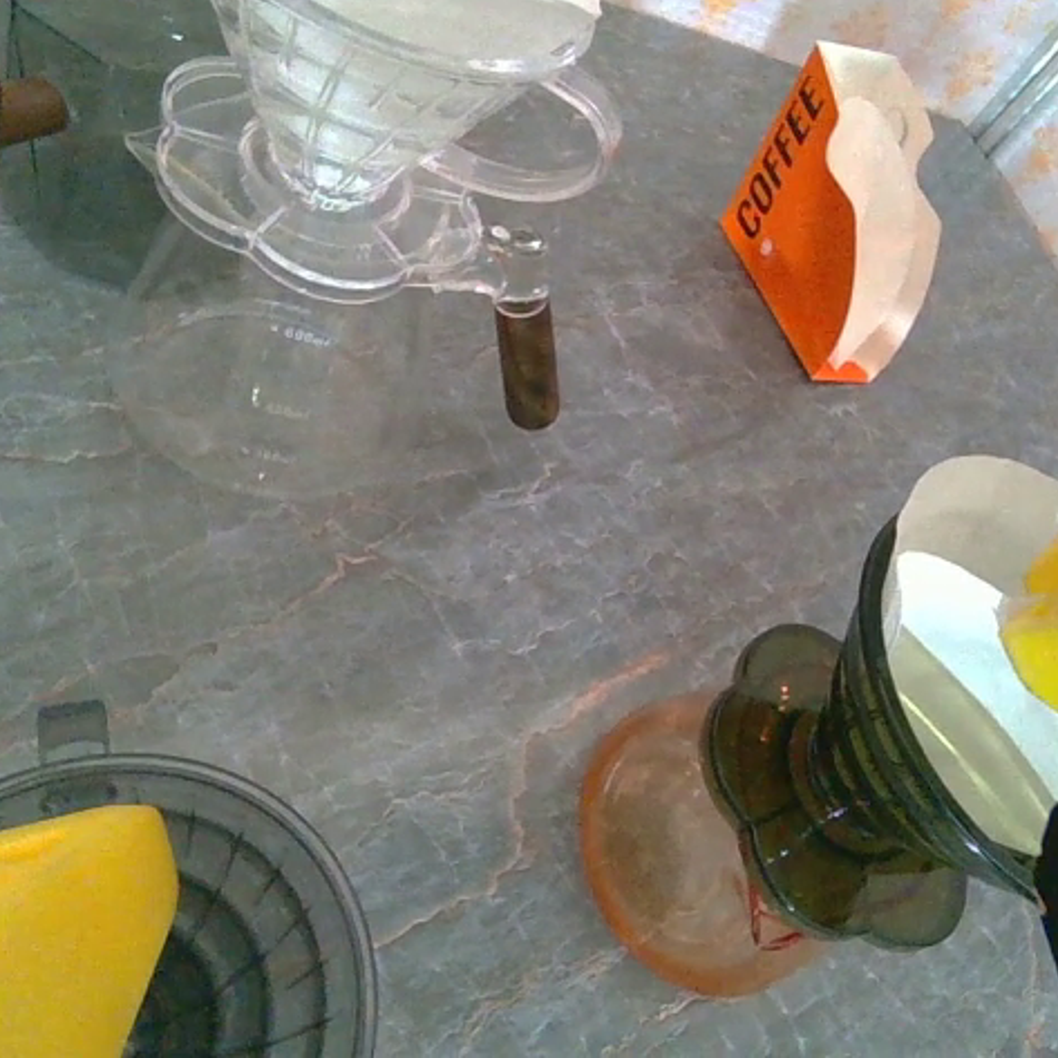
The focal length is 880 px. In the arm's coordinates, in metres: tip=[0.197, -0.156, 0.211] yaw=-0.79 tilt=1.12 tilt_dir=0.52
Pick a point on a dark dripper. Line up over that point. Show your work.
Dark dripper: pixel (848, 770)
Spot straight below the gripper: (331, 985)
Error right in the picture ≈ 0.103 m
Error up in the picture ≈ 0.046 m
Picture right, in the arm's axes = (cos(yaw), sin(yaw)) = (cos(-0.79), sin(-0.79)) = (0.704, -0.710)
Picture up, in the arm's axes = (-sin(yaw), cos(yaw)) = (0.710, 0.704)
Move = error right · picture right + error up · picture up = 0.103 · (0.704, -0.710) + 0.046 · (0.710, 0.704) = (0.105, -0.041) m
Target = tip + move = (0.197, -0.156) + (0.105, -0.041) = (0.302, -0.197) m
Distance to move = √(0.105² + (-0.041)²) = 0.113 m
Already lined up (within 0.02 m)? 0.113 ≥ 0.02, so no
